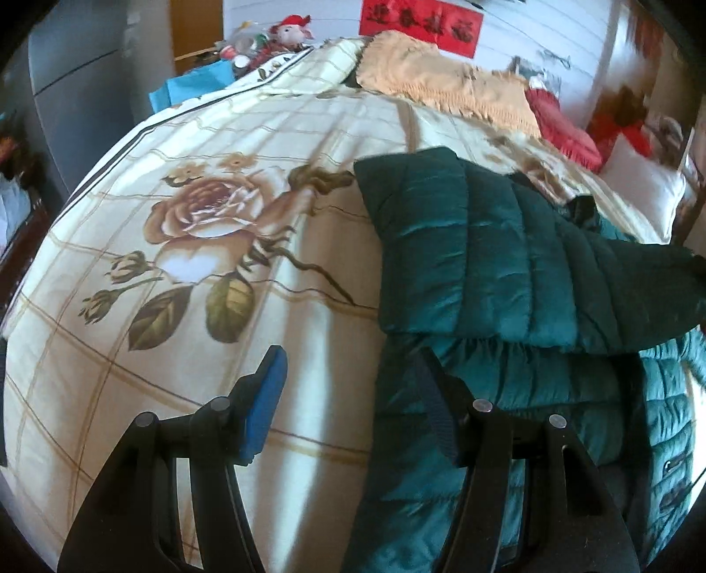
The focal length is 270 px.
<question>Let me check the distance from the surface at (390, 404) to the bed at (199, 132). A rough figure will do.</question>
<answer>Around 47 cm.</answer>
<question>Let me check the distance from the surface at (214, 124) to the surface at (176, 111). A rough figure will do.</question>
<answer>Around 13 cm.</answer>
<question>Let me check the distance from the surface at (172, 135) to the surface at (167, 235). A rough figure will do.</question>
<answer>Around 24 cm.</answer>
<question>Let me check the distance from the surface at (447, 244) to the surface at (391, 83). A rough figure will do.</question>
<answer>Around 80 cm.</answer>
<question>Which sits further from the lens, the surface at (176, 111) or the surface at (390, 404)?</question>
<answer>The surface at (176, 111) is the more distant one.</answer>
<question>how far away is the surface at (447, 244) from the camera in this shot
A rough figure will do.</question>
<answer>Depth: 16 cm.</answer>
